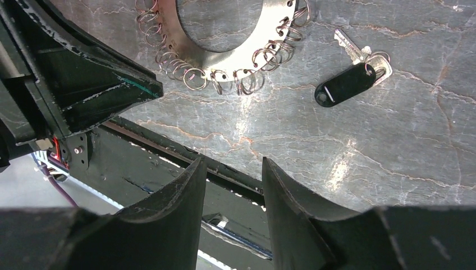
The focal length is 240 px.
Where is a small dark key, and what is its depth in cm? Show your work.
Location: (352, 81)
Endpoints: (339, 74), (351, 96)
Size in pixels = √((351 − 339)² + (96 − 74)²) = 25 px
Actual size ≈ 2.1 cm
Depth = focal length × actual size / size in pixels = 240 × 2.1 / 25 = 20.2 cm
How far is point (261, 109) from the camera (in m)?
0.23
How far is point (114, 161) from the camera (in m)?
0.34
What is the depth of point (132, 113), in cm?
30.2
